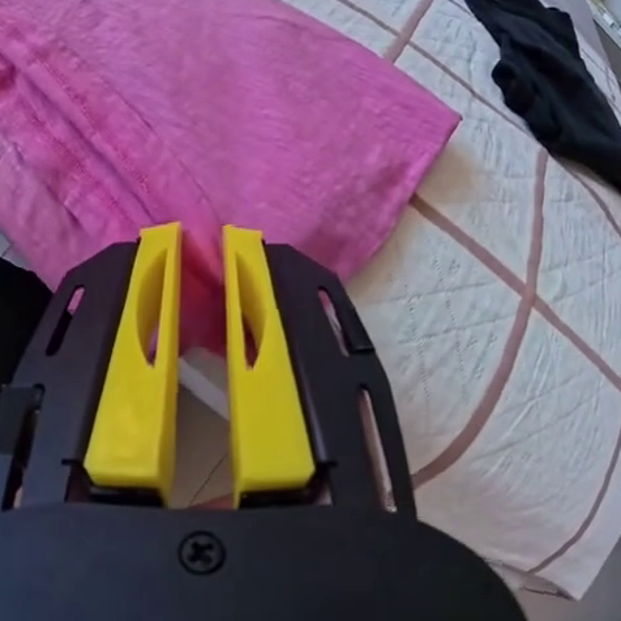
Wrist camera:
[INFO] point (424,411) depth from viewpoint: 9in.
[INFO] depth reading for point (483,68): 14in.
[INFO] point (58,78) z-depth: 7in.
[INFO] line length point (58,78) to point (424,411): 13in.
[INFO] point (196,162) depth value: 8in.
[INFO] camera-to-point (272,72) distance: 9in.
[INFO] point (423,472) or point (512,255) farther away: Point (512,255).
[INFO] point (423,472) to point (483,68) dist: 17in.
